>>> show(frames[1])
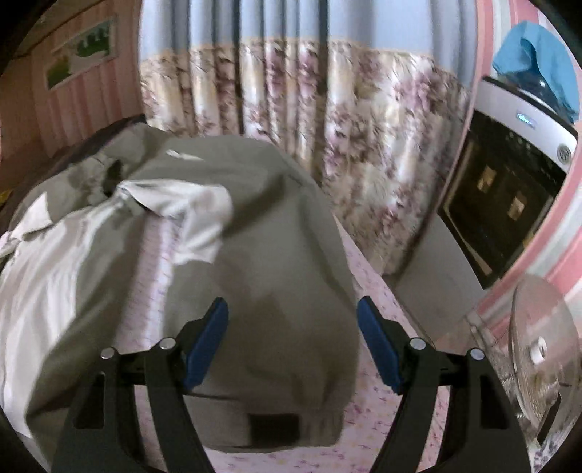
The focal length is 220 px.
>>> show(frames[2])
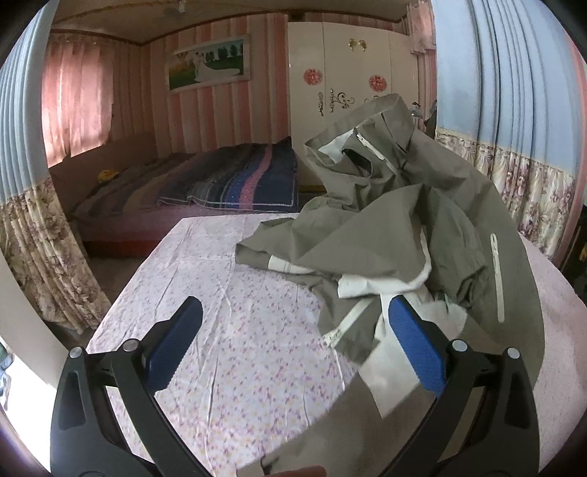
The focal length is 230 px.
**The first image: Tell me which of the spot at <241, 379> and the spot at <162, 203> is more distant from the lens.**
spot at <162, 203>

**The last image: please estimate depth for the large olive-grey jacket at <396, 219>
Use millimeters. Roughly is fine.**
244

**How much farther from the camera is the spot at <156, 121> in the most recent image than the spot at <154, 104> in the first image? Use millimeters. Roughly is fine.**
2337

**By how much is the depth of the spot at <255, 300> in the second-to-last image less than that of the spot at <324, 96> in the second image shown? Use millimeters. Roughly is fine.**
2060

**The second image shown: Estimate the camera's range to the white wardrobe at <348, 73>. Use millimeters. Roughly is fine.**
2069

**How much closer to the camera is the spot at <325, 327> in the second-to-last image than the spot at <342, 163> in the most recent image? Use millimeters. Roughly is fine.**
197

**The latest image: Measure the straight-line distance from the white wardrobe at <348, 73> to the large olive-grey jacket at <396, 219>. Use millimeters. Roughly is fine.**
2635

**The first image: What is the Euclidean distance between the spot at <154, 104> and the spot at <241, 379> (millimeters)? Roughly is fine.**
603

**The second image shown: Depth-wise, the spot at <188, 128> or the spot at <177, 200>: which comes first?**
spot at <177, 200>

